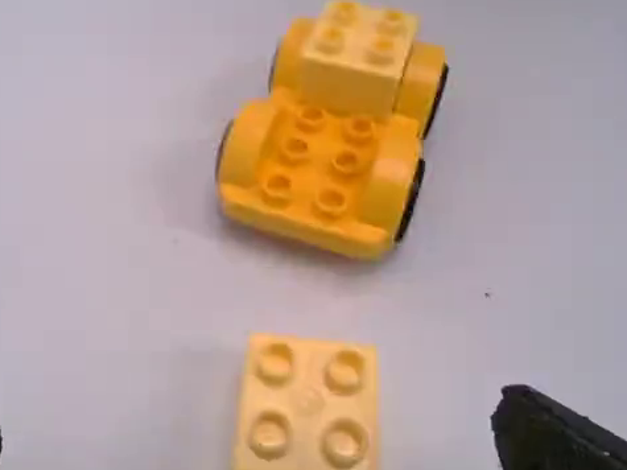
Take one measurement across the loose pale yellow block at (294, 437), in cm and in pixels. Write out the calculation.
Actual size ≈ 3.1 cm
Edges: (235, 437), (378, 437)
Size in pixels = 378 - 235 = 143 px
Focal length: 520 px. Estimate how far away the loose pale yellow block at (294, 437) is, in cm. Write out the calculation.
Distance from the camera = focal length * actual size / size in pixels = 520 * 3.1 / 143 = 11.3 cm
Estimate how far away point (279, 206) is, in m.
0.151
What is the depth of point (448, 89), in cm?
20.8
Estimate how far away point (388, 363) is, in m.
0.143
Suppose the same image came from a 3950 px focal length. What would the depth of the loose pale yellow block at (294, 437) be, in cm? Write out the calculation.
Distance from the camera = focal length * actual size / size in pixels = 3950 * 3.1 / 143 = 85.6 cm
